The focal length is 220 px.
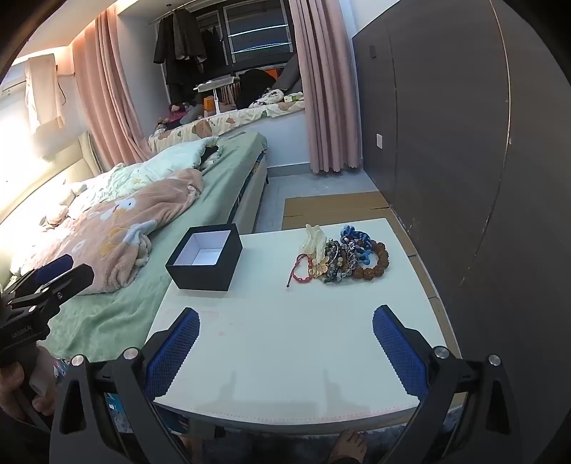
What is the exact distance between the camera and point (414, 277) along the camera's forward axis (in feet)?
1.022

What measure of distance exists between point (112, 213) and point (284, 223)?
3.175 ft

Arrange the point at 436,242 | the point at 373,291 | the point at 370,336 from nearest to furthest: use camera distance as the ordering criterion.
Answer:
the point at 370,336, the point at 373,291, the point at 436,242

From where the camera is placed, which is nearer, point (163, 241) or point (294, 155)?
point (163, 241)

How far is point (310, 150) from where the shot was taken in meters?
1.676

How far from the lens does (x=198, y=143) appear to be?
3.318ft

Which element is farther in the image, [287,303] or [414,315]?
[287,303]

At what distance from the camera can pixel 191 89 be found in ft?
5.855

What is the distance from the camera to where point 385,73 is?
86.5 centimetres

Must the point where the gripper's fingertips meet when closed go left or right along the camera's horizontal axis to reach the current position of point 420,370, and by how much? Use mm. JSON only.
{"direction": "right", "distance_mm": 46}

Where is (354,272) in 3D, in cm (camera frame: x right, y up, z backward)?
(10.9, -4.3, -33.2)

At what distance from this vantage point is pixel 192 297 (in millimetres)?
363

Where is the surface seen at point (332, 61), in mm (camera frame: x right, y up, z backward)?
(349, 1354, -1179)

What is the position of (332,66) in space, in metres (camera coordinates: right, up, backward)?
(0.348, 1.315, -1.202)

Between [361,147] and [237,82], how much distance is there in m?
1.351

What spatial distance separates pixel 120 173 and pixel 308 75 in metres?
1.473

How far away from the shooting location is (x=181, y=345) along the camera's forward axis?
8.2cm

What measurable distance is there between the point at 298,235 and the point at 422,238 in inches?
29.94

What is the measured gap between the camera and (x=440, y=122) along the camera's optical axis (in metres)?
0.567

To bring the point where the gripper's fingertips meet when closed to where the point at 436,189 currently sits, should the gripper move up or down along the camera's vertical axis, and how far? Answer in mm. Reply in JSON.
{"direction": "up", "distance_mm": 260}

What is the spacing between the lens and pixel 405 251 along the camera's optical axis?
97.7 cm

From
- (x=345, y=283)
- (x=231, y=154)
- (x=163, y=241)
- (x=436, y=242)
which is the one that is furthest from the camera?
(x=231, y=154)

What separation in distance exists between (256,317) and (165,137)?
2143 millimetres

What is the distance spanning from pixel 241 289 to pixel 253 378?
0.161 m

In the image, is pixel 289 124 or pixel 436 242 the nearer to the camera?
pixel 436 242

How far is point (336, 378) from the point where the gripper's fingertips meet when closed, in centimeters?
16.8

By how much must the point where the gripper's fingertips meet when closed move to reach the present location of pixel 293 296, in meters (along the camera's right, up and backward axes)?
(0.012, -0.045, -0.209)
